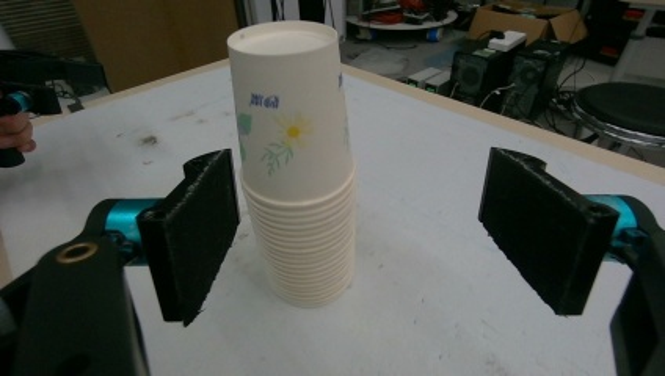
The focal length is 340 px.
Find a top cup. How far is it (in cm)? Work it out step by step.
Position in the image: (297, 157)
Endpoints: (281, 23), (301, 199)
Size in pixels = sqrt((301 - 281)^2 + (199 - 23)^2) = 177 px
Real size: about 9.4 cm
Distance from the camera = focal length * real size / size in pixels = 340 * 9.4 / 177 = 18.1 cm
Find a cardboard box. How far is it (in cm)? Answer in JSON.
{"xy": [548, 22], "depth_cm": 206.2}
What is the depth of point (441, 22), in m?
2.755
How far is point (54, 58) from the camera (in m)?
0.342
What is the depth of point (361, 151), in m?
0.413
